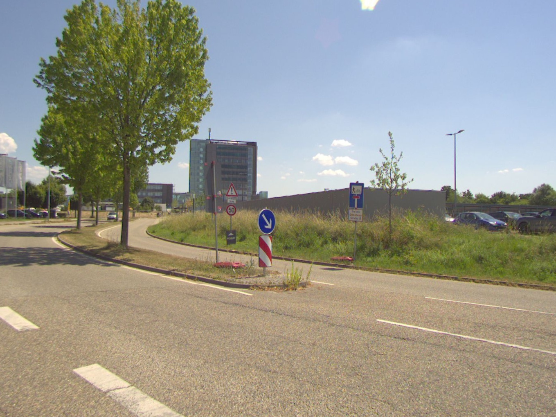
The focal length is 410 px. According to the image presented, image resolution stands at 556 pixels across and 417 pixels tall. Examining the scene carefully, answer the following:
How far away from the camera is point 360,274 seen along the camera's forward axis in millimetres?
12654

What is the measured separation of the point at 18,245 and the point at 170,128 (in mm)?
8875

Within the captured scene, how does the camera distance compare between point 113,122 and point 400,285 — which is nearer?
point 400,285

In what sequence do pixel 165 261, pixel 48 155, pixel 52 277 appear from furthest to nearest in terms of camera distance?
pixel 48 155 → pixel 165 261 → pixel 52 277

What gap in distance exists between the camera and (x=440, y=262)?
1410 cm

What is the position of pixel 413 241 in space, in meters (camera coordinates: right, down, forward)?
(5.14, 1.21, 15.91)

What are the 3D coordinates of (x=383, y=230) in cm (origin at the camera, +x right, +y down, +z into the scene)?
(427, 87, 1697)

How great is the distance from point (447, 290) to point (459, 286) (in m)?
1.11

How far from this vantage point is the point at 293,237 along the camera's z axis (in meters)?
19.6

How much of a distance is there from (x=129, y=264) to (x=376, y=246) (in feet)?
30.3

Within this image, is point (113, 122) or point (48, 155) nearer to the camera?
point (113, 122)

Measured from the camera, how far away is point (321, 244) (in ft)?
58.4

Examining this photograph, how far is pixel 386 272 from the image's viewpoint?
13.5 m

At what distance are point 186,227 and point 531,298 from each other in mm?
24010

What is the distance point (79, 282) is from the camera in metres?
8.07

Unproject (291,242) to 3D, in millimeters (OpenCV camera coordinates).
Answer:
(597, 1472, 18636)

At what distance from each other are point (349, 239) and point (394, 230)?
1.94m

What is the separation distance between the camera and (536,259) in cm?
1332

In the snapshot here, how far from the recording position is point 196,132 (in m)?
13.9

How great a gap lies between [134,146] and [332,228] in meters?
9.40

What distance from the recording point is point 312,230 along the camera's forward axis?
19.9 meters

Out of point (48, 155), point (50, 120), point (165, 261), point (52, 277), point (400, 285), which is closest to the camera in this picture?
point (52, 277)

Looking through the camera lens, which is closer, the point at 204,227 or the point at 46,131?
the point at 46,131
